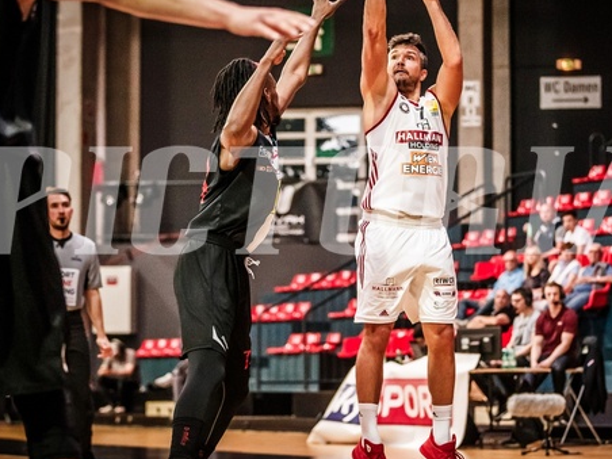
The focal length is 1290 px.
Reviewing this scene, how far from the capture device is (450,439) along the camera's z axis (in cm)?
636

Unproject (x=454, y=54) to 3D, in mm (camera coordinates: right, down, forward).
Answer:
(740, -872, 6384)

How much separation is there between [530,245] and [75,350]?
9325 millimetres

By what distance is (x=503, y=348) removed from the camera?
44.4 feet

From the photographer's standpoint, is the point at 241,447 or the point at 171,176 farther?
the point at 171,176

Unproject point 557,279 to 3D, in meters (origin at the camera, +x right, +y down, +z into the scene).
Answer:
(2.81, 0.56, 14.33)

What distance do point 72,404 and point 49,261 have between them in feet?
1.18

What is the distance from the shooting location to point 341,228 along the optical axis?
67.9 ft

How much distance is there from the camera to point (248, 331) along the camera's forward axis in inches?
219

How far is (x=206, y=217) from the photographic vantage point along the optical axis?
214 inches

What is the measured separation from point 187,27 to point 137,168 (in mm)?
2803

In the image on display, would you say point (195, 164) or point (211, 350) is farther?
point (195, 164)

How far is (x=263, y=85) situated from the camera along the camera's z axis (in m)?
5.23

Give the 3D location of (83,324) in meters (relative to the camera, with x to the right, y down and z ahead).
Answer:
(-1.33, 0.57, 7.78)

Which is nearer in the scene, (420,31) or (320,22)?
(320,22)

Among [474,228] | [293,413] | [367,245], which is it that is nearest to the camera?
[367,245]

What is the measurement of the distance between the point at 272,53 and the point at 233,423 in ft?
38.3

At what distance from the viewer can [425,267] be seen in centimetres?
628

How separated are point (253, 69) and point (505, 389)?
26.8 ft

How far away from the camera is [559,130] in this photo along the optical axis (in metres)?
22.3

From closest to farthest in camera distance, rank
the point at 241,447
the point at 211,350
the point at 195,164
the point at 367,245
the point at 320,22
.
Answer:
the point at 320,22, the point at 211,350, the point at 367,245, the point at 241,447, the point at 195,164

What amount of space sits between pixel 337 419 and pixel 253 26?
9942 mm

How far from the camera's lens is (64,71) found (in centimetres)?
2187
